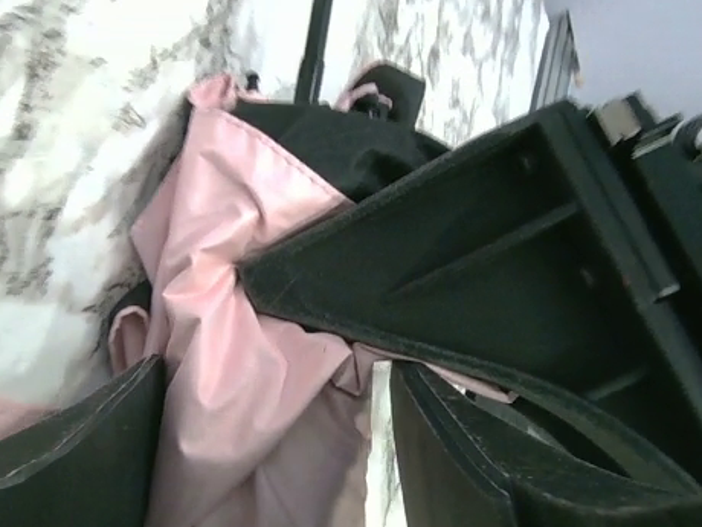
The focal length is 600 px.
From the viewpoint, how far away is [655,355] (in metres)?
0.129

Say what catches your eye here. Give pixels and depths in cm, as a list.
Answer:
- umbrella (252, 387): 13.1 cm
- thin black shaft (319, 19): 23.9 cm

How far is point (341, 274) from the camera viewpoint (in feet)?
0.466

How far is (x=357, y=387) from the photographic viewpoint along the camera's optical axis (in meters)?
0.141

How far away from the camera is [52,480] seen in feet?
0.243

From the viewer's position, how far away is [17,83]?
5.11 inches

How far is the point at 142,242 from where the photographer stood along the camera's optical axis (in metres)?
0.153

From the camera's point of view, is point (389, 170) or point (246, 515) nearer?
point (246, 515)

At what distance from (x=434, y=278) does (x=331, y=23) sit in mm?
154

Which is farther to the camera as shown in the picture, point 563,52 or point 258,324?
point 563,52

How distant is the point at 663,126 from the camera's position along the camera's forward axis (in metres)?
0.135

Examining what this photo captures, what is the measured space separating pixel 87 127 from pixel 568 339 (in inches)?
4.91

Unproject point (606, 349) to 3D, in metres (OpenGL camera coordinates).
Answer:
(0.056, -0.019, -0.135)

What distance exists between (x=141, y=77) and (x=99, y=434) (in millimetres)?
105

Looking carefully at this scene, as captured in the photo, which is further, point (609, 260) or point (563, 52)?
point (563, 52)

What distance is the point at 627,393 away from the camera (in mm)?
133

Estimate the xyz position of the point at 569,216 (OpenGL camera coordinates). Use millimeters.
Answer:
(48, 10, -135)

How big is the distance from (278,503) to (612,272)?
0.088 meters
